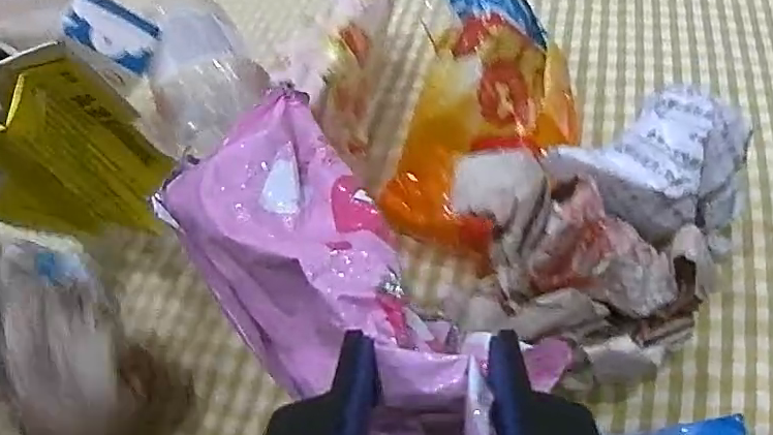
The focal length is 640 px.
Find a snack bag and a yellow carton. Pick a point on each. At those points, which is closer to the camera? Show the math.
Snack bag: pixel (495, 90), depth ≈ 25.4 cm
Yellow carton: pixel (41, 146), depth ≈ 17.5 cm
Comparison: 17.5 < 25.4
Answer: yellow carton
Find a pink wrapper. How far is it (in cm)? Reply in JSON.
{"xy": [294, 248], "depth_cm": 14.7}
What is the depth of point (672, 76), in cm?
30.9
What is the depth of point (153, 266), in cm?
28.9
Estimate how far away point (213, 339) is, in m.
0.26
